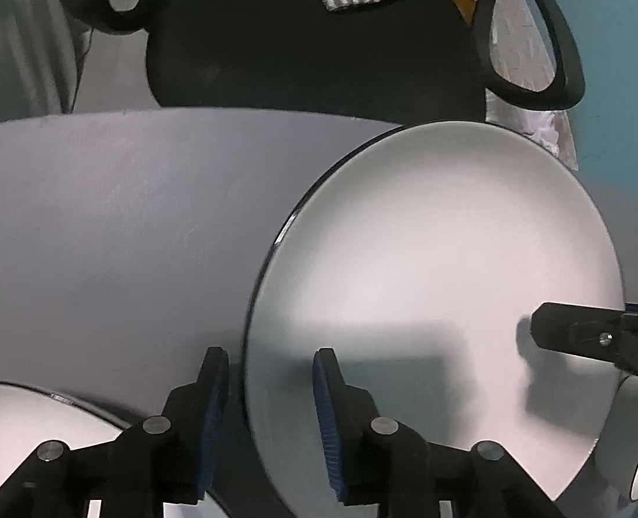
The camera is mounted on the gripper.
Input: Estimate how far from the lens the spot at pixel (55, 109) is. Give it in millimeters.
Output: 608
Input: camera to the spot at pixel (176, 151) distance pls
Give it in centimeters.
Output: 12.7
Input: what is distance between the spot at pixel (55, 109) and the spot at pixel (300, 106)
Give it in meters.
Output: 0.652
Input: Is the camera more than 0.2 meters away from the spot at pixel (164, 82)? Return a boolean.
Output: True
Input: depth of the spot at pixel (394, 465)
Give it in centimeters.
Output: 6.3
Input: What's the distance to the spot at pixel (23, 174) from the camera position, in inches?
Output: 4.3
